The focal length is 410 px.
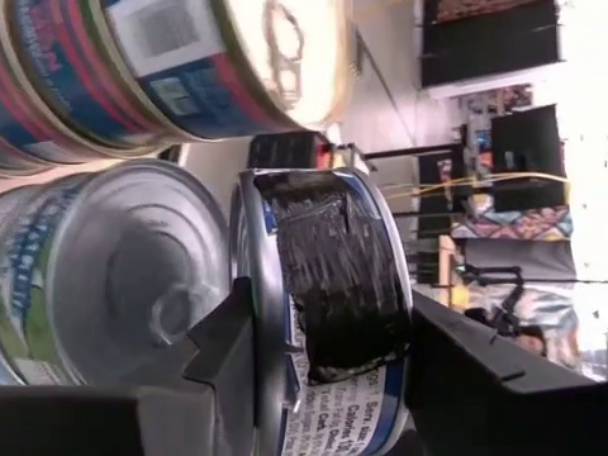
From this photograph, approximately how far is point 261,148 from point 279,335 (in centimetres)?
207.3

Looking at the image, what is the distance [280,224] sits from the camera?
91 mm

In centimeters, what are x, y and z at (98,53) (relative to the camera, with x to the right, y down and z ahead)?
(-5.9, -4.9, 11.4)

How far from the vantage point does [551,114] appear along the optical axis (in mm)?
2399

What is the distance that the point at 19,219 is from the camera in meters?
0.116

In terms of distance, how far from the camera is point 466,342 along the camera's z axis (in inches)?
2.86

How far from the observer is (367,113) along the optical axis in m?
3.356

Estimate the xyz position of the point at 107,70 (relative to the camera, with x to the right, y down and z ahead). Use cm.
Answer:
(-5.7, -4.6, 11.6)

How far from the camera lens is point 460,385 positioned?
7.1 centimetres

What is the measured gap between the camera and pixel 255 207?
0.306ft

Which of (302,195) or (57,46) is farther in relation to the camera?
(57,46)

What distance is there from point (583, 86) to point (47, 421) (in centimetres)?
452.7

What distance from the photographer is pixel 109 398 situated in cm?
3.4

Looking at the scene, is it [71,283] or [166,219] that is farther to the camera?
[166,219]

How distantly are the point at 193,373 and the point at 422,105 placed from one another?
4.493 meters

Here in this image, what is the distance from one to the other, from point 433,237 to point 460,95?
185.5cm

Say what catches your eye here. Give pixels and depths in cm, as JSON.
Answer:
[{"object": "blue-rimmed can", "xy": [327, 279], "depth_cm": 8.9}]
